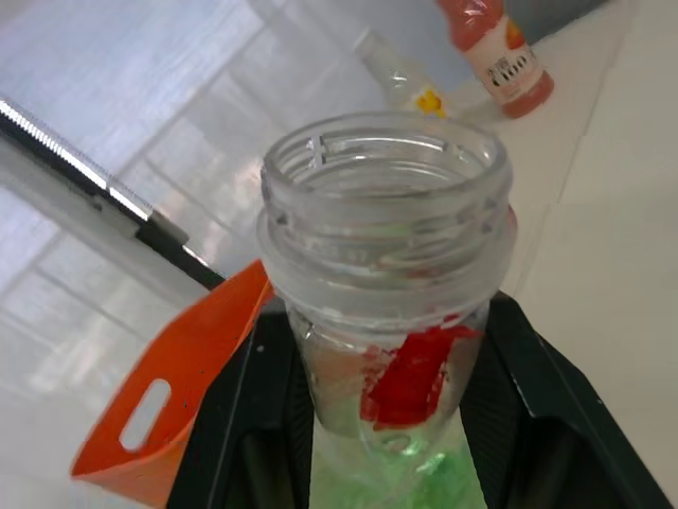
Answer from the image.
1. which is nearer, the surface at (27, 383) or the surface at (479, 449)
surface at (479, 449)
2. Calculate the distance from the surface at (275, 330) to the surface at (479, 449). (in inches)
1.6
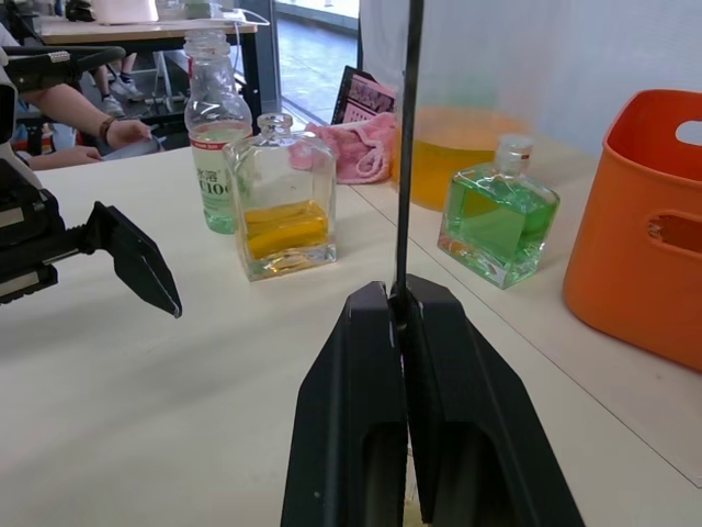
3. which is nearer, the square bottle near (280, 200) or the surface at (376, 228)
square bottle near (280, 200)
4. Calculate the distance from the square bottle near (280, 200) to the surface at (376, 228). (in inches)
5.6
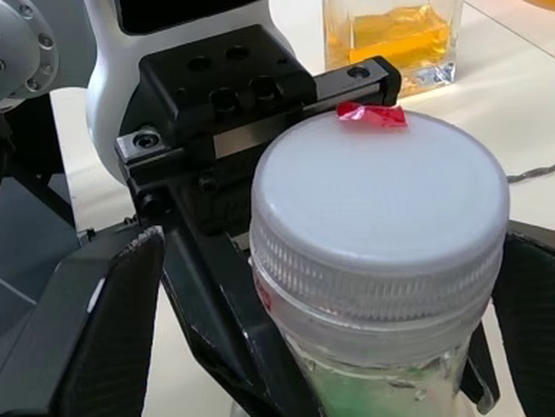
5. which is nearer, the surface at (495, 204) or the surface at (485, 42)
surface at (495, 204)
6. Calculate the distance from the surface at (495, 204) to the white ribbed screw cap near (377, 217). (in inches)
0.7
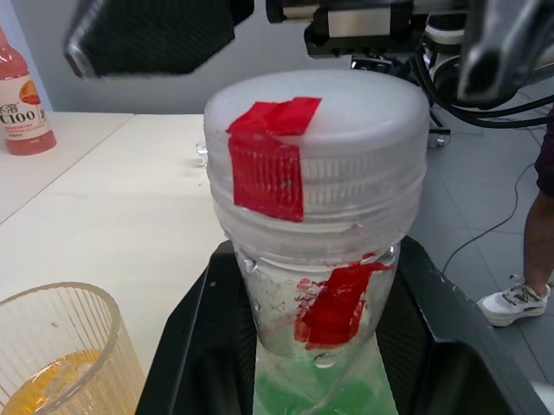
7. which is nearer, the surface at (76, 286) or the surface at (391, 369)
surface at (391, 369)
8. Calculate the distance from the surface at (450, 71) to the surface at (51, 392). (in inches)
13.3
